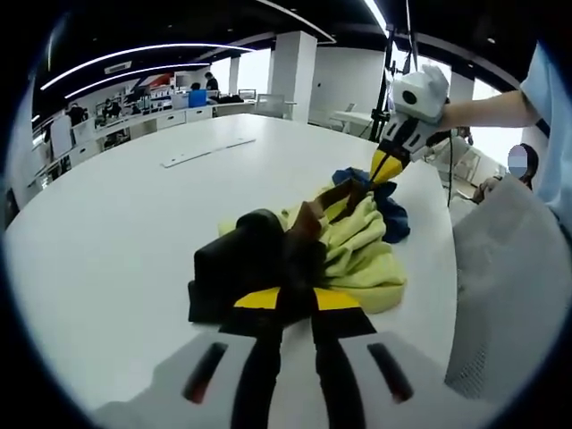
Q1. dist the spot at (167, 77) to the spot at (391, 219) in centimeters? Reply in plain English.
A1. The spot at (167, 77) and the spot at (391, 219) sit about 754.5 centimetres from each other.

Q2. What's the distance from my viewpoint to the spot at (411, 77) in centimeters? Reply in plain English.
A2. The estimated depth of the spot at (411, 77) from the camera is 16.9 centimetres.

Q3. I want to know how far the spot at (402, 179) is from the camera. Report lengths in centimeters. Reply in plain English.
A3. Seen from the camera, the spot at (402, 179) lies at a depth of 42.0 centimetres.

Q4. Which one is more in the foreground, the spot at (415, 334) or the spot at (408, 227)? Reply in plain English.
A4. Of the spot at (415, 334) and the spot at (408, 227), the one in front from the camera's view is the spot at (415, 334).

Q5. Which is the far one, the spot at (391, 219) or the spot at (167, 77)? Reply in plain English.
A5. Between the spot at (391, 219) and the spot at (167, 77), the one lying at greater depth is the spot at (167, 77).

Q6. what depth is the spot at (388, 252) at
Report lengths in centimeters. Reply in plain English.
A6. The z-distance from the camera to the spot at (388, 252) is 18.3 centimetres.

